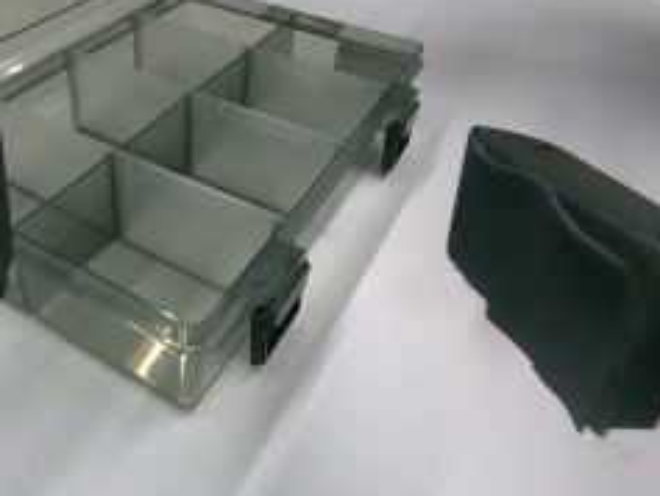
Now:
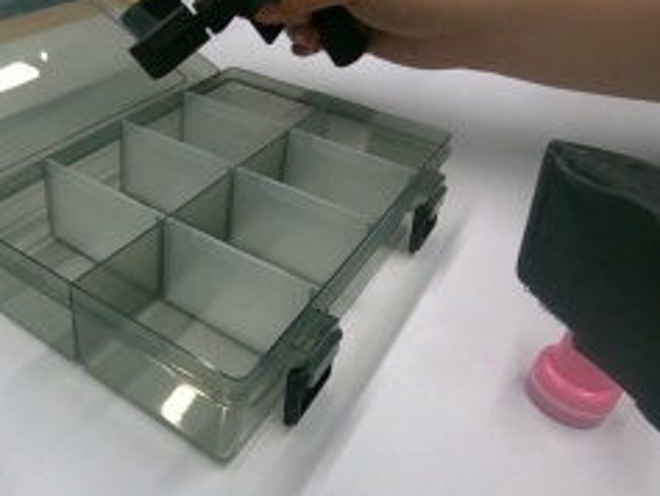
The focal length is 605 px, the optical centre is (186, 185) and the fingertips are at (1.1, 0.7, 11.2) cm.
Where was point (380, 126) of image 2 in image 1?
[347, 41]
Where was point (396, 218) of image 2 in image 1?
[367, 138]
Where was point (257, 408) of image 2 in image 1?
[221, 349]
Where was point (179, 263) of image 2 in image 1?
[133, 199]
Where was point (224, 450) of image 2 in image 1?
[187, 395]
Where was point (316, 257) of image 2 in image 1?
[281, 184]
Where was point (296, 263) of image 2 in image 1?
[260, 191]
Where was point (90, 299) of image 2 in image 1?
[37, 249]
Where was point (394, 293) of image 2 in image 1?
[366, 217]
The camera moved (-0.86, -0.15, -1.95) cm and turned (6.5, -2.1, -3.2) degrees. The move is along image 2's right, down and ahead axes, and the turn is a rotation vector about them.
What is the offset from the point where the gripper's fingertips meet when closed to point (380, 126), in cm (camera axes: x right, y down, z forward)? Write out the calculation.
Same point in image 1: (347, 41)
Lens distortion: small
Without the rotation = (347, 41) rotated by (-6.5, 2.1, 3.2) degrees = (373, 120)
Parallax in x = 373 - 380 = -7 px, too small to triangulate
Depth by eye: about 31.3 cm
Right of the camera = (x - centre x) * depth / focal length = (380 - 186) * 31.3 / 605 = 10.0 cm
Down from the camera = (y - centre y) * depth / focal length = (126 - 185) * 31.3 / 605 = -3.1 cm
From the fingertips = (right, down, depth) - fingertips = (10.0, -3.1, 31.3) - (1.1, 0.7, 11.2) = (8.9, -3.8, 20.1) cm
Is that point where the fingertips would close? no
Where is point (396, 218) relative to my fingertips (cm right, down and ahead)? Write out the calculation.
Same point in image 1: (367, 138)
Lens distortion: small
Without the rotation = (367, 138) rotated by (-6.5, 2.1, 3.2) degrees = (392, 217)
Parallax in x = 392 - 396 = -4 px, too small to triangulate
Depth by eye: about 24.2 cm
Right of the camera = (x - centre x) * depth / focal length = (396 - 186) * 24.2 / 605 = 8.4 cm
Down from the camera = (y - centre y) * depth / focal length = (218 - 185) * 24.2 / 605 = 1.3 cm
From the fingertips = (right, down, depth) - fingertips = (8.4, 1.3, 24.2) - (1.1, 0.7, 11.2) = (7.3, 0.6, 13.0) cm
Is that point where the fingertips would close? no
